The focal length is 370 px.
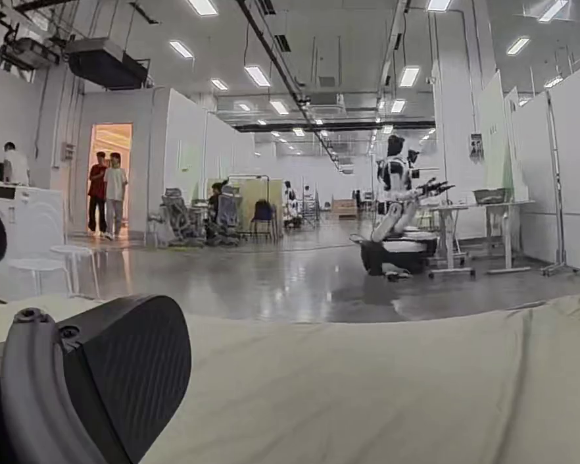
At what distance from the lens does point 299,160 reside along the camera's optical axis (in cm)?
797.6

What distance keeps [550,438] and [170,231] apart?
268.83 inches

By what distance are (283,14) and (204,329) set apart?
725.0 cm

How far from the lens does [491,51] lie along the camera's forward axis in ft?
17.559

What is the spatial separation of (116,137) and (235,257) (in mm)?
3699

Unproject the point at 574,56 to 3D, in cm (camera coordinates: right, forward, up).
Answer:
(589.2, 557.8, 343.9)

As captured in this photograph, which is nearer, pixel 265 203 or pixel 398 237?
pixel 398 237

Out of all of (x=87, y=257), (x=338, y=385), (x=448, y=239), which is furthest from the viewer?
(x=448, y=239)

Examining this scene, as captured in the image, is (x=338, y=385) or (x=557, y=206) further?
(x=557, y=206)

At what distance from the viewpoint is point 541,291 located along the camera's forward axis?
2587 mm

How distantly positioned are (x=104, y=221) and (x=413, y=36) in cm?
712.9

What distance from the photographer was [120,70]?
21.140ft

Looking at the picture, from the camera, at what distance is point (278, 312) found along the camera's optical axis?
301.1 cm

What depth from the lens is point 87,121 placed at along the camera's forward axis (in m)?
7.195

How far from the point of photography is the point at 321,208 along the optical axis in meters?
7.908

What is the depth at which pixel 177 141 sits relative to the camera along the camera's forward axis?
7.323 m

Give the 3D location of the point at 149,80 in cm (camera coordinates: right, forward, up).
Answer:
(-312.6, 729.6, 293.1)

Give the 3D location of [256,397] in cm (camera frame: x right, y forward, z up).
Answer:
(-7.4, 66.4, -30.2)

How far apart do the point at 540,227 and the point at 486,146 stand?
127.3cm

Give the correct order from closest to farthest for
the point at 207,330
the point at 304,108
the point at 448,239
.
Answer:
the point at 207,330 < the point at 448,239 < the point at 304,108

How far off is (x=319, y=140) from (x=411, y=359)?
742.0 cm

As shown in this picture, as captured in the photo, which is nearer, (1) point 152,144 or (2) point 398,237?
(2) point 398,237

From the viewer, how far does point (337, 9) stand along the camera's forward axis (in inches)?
254.14
